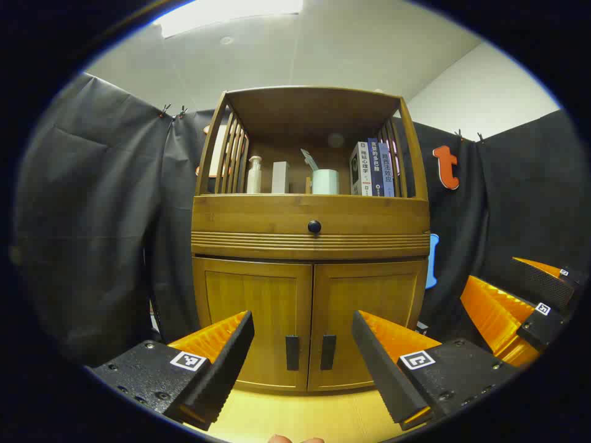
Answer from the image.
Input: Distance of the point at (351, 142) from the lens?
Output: The depth is 758 mm.
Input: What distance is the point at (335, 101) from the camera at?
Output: Approximately 514 mm.
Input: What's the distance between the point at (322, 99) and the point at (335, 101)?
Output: Just about 40 mm.
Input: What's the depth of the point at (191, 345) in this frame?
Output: Roughly 82 mm.
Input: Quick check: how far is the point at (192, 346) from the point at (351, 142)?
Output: Roughly 876 mm in a straight line.
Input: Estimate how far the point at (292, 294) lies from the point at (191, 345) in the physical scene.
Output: I'd say 306 mm.
